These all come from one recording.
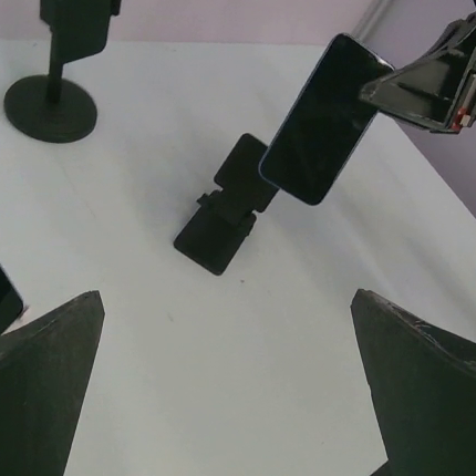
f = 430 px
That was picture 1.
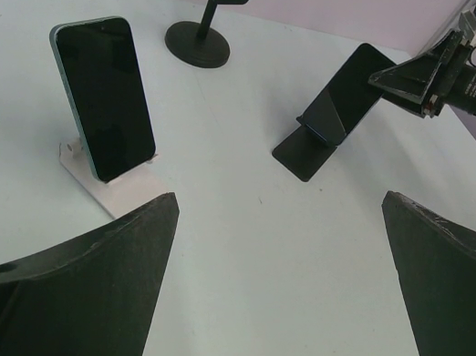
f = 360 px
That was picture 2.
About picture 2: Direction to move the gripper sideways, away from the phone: right.
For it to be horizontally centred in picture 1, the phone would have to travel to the left.
